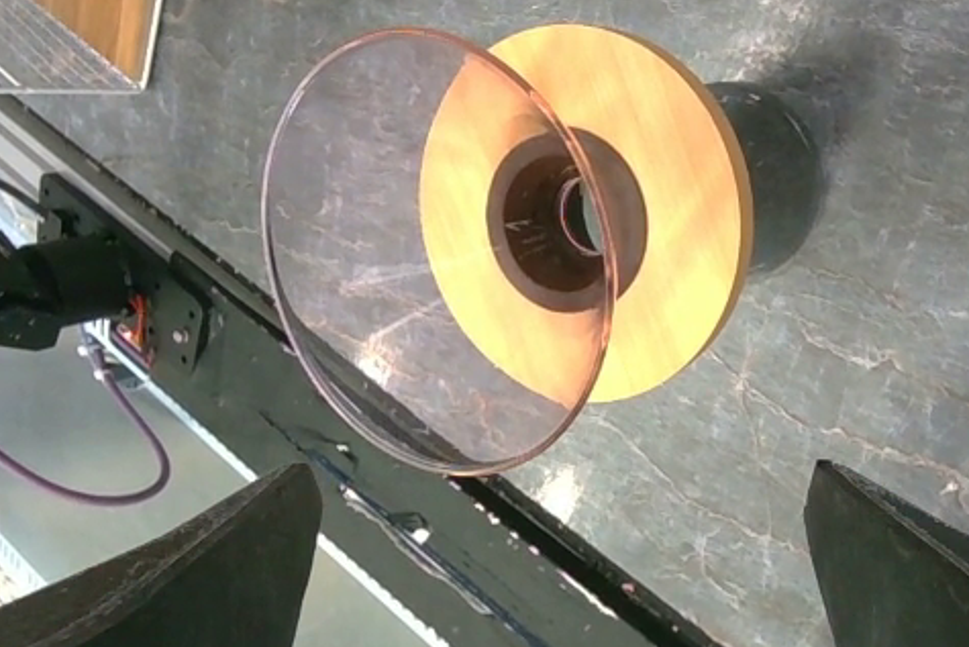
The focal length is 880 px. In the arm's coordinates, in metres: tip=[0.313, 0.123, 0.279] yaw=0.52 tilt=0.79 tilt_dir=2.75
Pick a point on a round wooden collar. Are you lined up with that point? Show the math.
Round wooden collar: pixel (631, 103)
Going straight down, the gripper lands at: (899, 263)
Gap right in the picture ≈ -0.052 m
Gap up in the picture ≈ 0.064 m
Picture right, in the arm's axes = (cos(yaw), sin(yaw)) = (cos(0.52), sin(0.52)) = (0.868, 0.497)
Picture up, in the arm's axes = (-sin(yaw), cos(yaw)) = (-0.497, 0.868)
Move = gap right × picture right + gap up × picture up = -0.052 × (0.868, 0.497) + 0.064 × (-0.497, 0.868) = (-0.077, 0.030) m
New position = tip + move = (0.313, 0.123) + (-0.077, 0.030) = (0.236, 0.153) m
Distance to move = √((-0.077)² + 0.030²) = 0.083 m
Lined up (within 0.02 m)? 0.083 ≥ 0.02, so no
